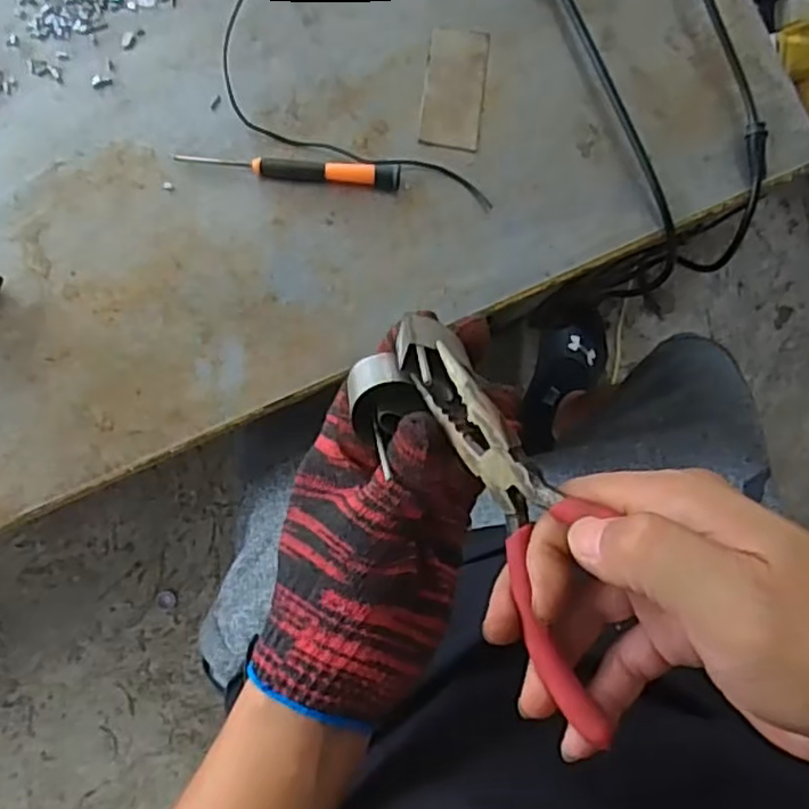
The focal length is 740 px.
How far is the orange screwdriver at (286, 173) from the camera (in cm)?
48.1
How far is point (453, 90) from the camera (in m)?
0.495
